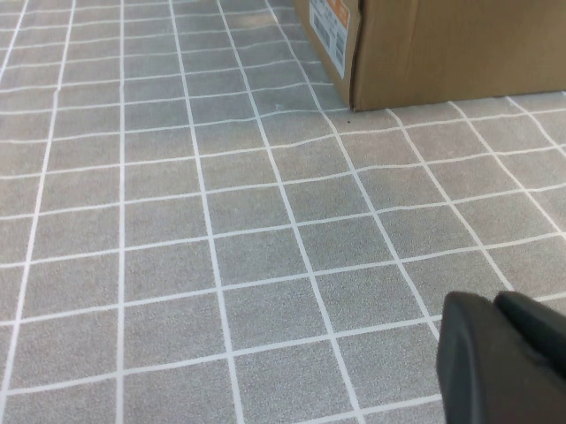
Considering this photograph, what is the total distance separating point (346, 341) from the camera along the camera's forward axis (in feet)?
0.818

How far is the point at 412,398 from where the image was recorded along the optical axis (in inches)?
8.99

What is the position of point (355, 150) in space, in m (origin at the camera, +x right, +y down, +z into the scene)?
(0.051, -0.049, 0.360)

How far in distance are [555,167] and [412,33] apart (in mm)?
128

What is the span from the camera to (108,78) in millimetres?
434

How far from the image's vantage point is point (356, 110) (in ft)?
1.293

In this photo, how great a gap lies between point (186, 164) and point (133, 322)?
0.414 feet

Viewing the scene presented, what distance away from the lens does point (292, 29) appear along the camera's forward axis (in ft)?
1.650

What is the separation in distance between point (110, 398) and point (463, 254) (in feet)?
0.624

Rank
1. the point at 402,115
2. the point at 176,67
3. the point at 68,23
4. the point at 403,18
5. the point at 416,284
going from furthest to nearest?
the point at 68,23, the point at 176,67, the point at 402,115, the point at 403,18, the point at 416,284

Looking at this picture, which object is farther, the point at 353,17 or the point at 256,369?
the point at 353,17

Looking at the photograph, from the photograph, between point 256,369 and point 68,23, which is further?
point 68,23

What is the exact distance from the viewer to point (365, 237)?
0.984ft

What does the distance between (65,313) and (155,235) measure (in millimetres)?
63

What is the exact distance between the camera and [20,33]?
49.6 centimetres

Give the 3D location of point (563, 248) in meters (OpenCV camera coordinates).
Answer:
(0.154, 0.013, 0.294)

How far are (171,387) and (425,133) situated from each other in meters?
0.246

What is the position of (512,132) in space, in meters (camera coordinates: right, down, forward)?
(0.162, -0.064, 0.378)

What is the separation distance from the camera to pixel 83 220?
310 millimetres

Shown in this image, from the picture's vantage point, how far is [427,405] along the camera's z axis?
226 millimetres

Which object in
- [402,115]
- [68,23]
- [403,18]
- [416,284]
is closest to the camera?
[416,284]

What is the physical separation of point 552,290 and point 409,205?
0.291 ft

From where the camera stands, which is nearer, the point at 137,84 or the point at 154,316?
the point at 154,316
